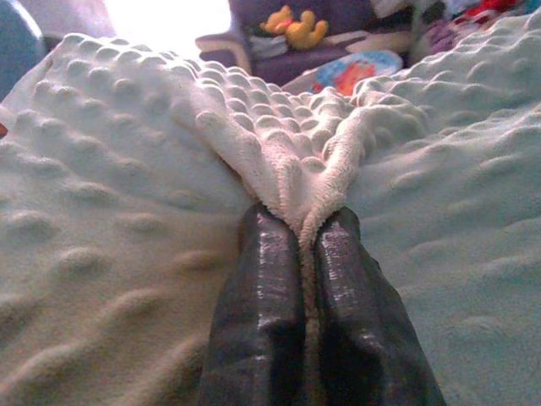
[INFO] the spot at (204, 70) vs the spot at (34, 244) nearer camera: The spot at (34, 244)
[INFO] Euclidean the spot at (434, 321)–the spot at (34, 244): 4 inches
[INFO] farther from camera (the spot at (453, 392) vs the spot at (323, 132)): The spot at (323, 132)
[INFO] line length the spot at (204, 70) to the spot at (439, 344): 6 inches
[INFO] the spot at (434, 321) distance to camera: 3 inches
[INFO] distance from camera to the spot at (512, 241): 4 inches
